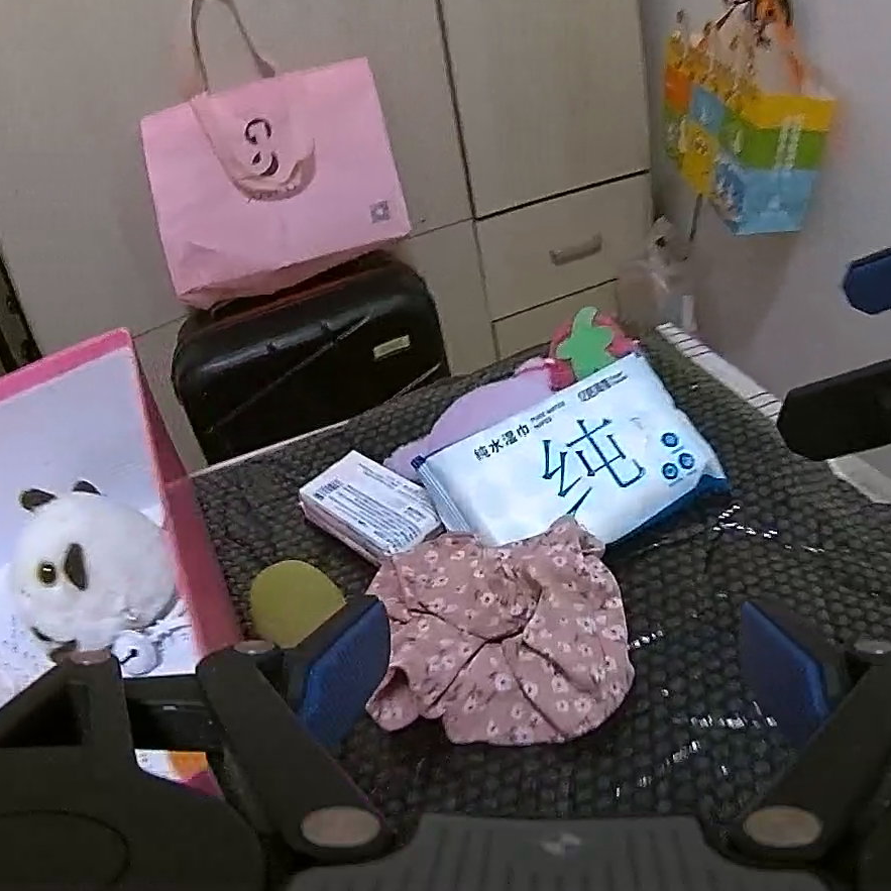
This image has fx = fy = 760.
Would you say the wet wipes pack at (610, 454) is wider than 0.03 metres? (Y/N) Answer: Y
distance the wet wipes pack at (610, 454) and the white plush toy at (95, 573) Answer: 0.237 metres
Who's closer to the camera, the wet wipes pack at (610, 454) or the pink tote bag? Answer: The wet wipes pack
